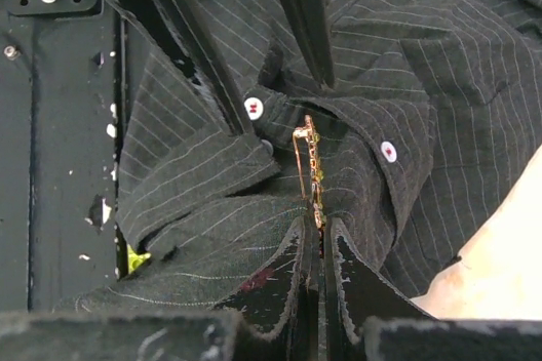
**Project the fingertip-to-garment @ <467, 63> vector onto the approach axis: how long is it (centimeters)?**
14.3 cm.

**Is the white button @ <388, 150> within 3 cm of the gripper's line of approach? Return a boolean.**
False

**Would a 4 cm advance of the TCP along its approach vector fall short of the white button @ <388, 150>? Return a boolean.**
True

**Should you shift left or right to be lined up with the garment?**
Right.

